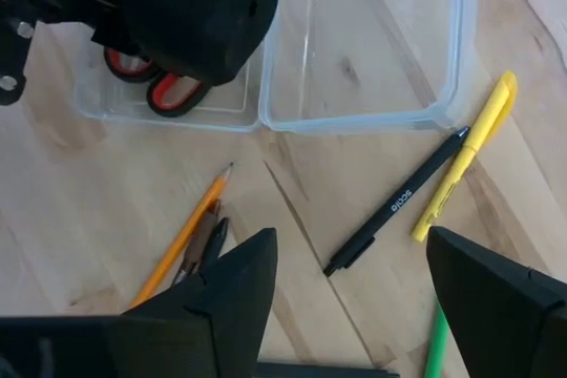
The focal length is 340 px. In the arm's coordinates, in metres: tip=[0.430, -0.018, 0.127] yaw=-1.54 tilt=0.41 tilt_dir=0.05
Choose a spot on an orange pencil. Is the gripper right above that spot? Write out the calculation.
Orange pencil: at (181, 240)
Spot straight below the gripper: (343, 224)
Offset right in the picture ~ -0.112 m
Offset up in the picture ~ -0.011 m
Picture right, in the arm's axes = (cos(yaw), sin(yaw)) = (cos(-1.54), sin(-1.54)) = (0.031, -1.000)
Picture up, in the arm's axes = (-sin(yaw), cos(yaw)) = (1.000, 0.031)
Move = offset right * picture right + offset up * picture up = -0.112 * (0.031, -1.000) + (-0.011) * (1.000, 0.031) = (-0.014, 0.112) m
New position = tip + move = (0.430, -0.018) + (-0.014, 0.112) = (0.416, 0.094) m
Length of the move = sqrt((-0.014)**2 + 0.112**2) = 0.113 m
Lined up (within 0.02 m)? 0.113 >= 0.02, so no
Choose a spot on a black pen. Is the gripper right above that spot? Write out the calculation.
Black pen: at (398, 200)
Spot straight below the gripper: (343, 224)
Offset right in the picture ~ 0.039 m
Offset up in the picture ~ 0.018 m
Picture right, in the arm's axes = (cos(yaw), sin(yaw)) = (cos(-1.54), sin(-1.54)) = (0.031, -1.000)
Picture up, in the arm's axes = (-sin(yaw), cos(yaw)) = (1.000, 0.031)
Move = offset right * picture right + offset up * picture up = 0.039 * (0.031, -1.000) + 0.018 * (1.000, 0.031) = (0.019, -0.038) m
New position = tip + move = (0.430, -0.018) + (0.019, -0.038) = (0.449, -0.056) m
Length of the move = sqrt(0.019**2 + (-0.038)**2) = 0.042 m
Lined up (within 0.02 m)? 0.042 >= 0.02, so no
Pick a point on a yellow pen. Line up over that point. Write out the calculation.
Yellow pen: at (467, 152)
Spot straight below the gripper: (343, 224)
Offset right in the picture ~ 0.088 m
Offset up in the picture ~ 0.051 m
Picture right, in the arm's axes = (cos(yaw), sin(yaw)) = (cos(-1.54), sin(-1.54)) = (0.031, -1.000)
Picture up, in the arm's axes = (-sin(yaw), cos(yaw)) = (1.000, 0.031)
Move = offset right * picture right + offset up * picture up = 0.088 * (0.031, -1.000) + 0.051 * (1.000, 0.031) = (0.054, -0.086) m
New position = tip + move = (0.430, -0.018) + (0.054, -0.086) = (0.484, -0.104) m
Length of the move = sqrt(0.054**2 + (-0.086)**2) = 0.102 m
Lined up already (within 0.02 m)? 0.102 >= 0.02, so no
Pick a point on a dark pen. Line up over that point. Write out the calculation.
Dark pen: at (209, 244)
Spot straight below the gripper: (343, 224)
Offset right in the picture ~ -0.093 m
Offset up in the picture ~ -0.013 m
Picture right, in the arm's axes = (cos(yaw), sin(yaw)) = (cos(-1.54), sin(-1.54)) = (0.031, -1.000)
Picture up, in the arm's axes = (-sin(yaw), cos(yaw)) = (1.000, 0.031)
Move = offset right * picture right + offset up * picture up = -0.093 * (0.031, -1.000) + (-0.013) * (1.000, 0.031) = (-0.016, 0.093) m
New position = tip + move = (0.430, -0.018) + (-0.016, 0.093) = (0.414, 0.075) m
Length of the move = sqrt((-0.016)**2 + 0.093**2) = 0.094 m
Lined up already (within 0.02 m)? 0.094 >= 0.02, so no
